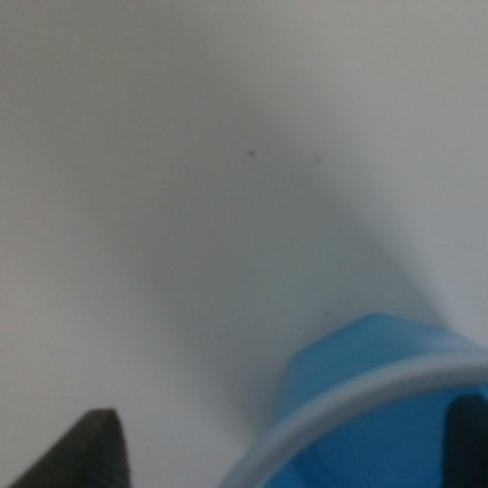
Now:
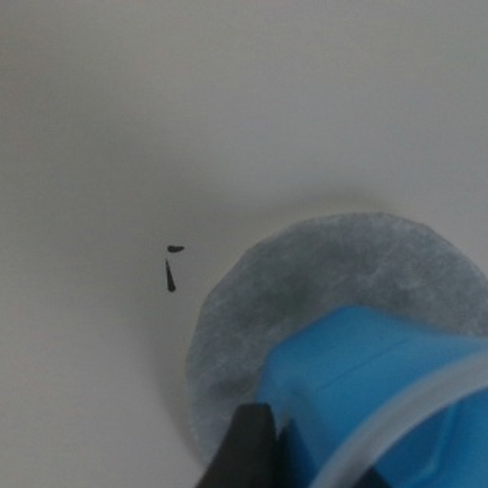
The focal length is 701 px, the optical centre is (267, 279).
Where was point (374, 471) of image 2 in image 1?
on the gripper
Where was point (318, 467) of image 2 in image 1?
on the gripper
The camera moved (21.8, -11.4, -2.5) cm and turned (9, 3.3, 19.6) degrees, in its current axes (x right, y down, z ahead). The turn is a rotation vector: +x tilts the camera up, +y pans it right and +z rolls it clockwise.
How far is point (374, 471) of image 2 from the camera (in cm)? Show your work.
Match in image 1: it moves with the camera, so can't triangulate
Estimated depth ~ 9.3 cm
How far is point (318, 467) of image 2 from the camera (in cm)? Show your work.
Match in image 1: it moves with the camera, so can't triangulate
Estimated depth ~ 9.8 cm
